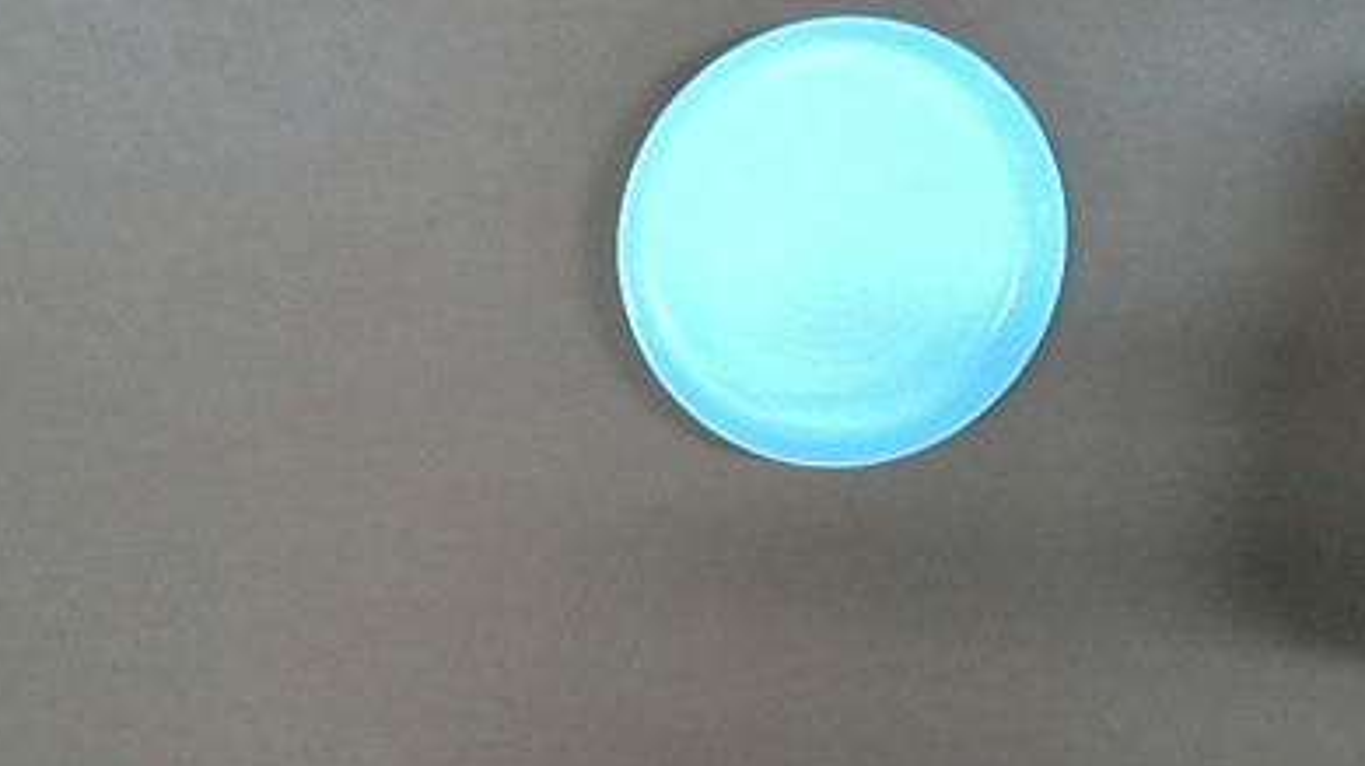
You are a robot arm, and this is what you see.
Q: The blue plate at (845, 204) width (metres)? Leave out the unit.
A: 0.185
Q: Work out how far the blue plate at (845, 204) is from the camera's viewpoint. Report lengths in metres. Leave out the unit.
A: 0.573
